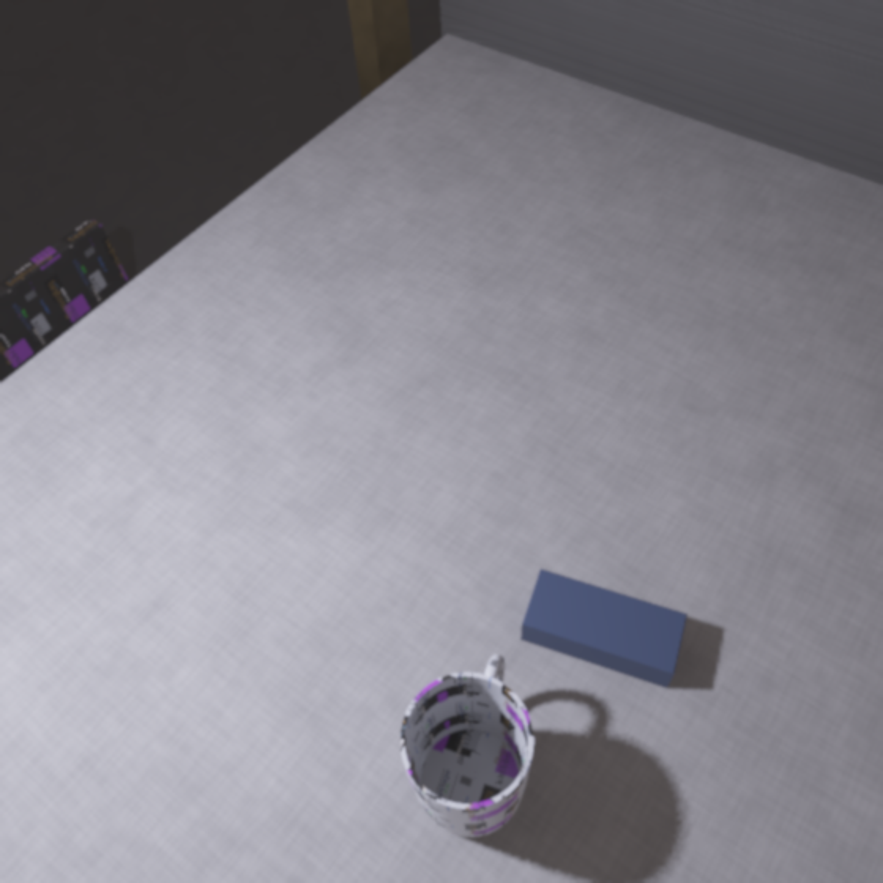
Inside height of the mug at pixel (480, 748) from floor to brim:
122mm
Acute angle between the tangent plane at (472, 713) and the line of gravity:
2 deg
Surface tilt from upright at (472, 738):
89 deg
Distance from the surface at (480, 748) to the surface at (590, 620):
145mm
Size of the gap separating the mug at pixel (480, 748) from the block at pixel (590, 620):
52mm
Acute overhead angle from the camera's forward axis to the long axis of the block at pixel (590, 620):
65 deg
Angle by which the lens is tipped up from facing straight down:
35 deg
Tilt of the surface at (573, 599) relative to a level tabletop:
0 deg
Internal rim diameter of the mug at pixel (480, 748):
89mm
